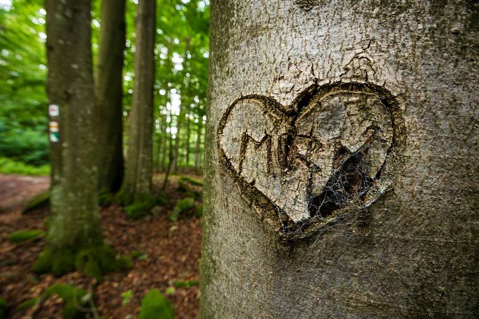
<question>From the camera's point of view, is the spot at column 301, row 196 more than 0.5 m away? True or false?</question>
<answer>false</answer>
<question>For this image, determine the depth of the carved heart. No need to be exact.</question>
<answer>0.27 m</answer>
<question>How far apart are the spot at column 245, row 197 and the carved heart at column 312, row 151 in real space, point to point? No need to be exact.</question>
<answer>0.09 m</answer>
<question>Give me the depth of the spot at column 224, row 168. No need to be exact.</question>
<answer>0.30 m</answer>
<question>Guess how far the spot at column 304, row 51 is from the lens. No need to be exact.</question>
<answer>0.27 m</answer>
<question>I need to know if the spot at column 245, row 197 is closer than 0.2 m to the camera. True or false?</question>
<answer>false</answer>
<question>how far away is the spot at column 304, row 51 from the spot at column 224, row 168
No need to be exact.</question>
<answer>0.15 m</answer>
